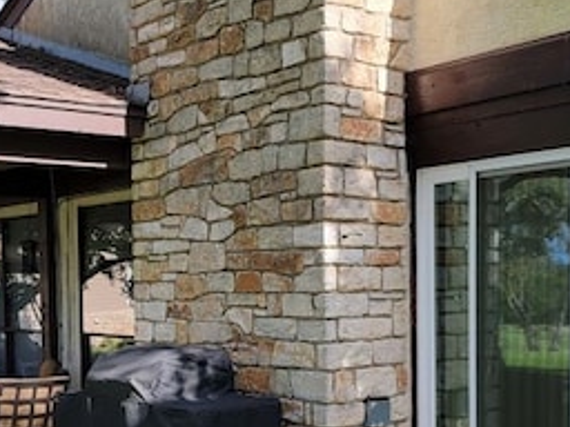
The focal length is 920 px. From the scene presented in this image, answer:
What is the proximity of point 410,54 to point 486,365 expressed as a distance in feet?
5.79

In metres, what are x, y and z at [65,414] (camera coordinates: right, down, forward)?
(-1.25, 1.14, 5.08)

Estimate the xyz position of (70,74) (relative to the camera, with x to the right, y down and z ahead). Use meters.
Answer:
(-1.60, -1.02, 6.87)

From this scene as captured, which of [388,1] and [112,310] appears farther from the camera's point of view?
[112,310]

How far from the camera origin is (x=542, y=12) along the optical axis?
187 inches

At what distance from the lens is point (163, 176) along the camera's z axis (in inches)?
237

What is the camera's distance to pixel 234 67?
5479mm

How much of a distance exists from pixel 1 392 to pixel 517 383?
10.1 ft

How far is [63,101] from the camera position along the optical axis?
5685 mm

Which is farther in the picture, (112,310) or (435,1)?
(112,310)

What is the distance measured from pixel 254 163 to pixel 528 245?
5.03ft

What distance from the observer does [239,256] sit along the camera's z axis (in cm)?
536

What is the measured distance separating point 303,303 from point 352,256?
0.36 metres

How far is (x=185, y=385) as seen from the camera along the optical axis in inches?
194

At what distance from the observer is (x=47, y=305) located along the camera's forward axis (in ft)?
26.1

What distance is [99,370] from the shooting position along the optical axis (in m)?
4.96

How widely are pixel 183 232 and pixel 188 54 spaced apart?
3.62 ft

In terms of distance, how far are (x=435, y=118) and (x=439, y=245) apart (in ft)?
2.27

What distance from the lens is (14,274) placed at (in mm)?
9187

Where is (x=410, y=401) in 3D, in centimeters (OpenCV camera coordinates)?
(70, 106, 522)

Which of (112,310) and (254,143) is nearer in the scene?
(254,143)
